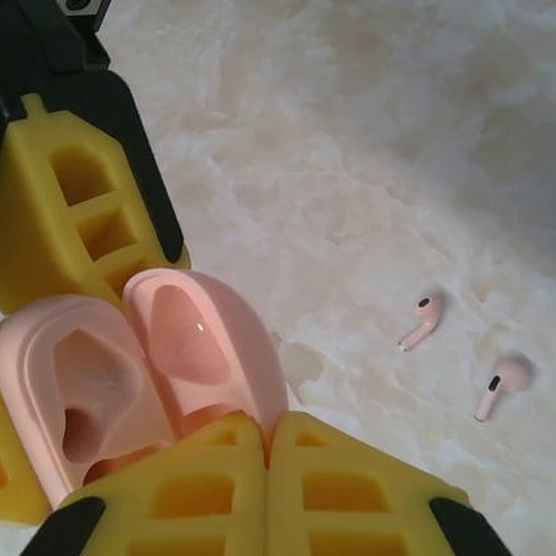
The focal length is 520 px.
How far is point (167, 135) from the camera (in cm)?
39.3
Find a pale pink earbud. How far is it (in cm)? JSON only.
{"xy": [428, 310], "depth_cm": 26.4}
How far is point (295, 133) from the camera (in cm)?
35.1
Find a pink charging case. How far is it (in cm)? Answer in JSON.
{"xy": [104, 384], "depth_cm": 8.4}
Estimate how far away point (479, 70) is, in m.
0.318
